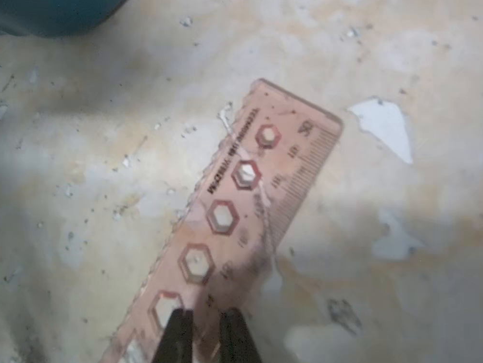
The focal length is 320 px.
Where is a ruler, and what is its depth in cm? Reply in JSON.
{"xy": [213, 263], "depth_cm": 10.4}
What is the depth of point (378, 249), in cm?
8.8
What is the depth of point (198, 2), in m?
0.121
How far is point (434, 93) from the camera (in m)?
0.089
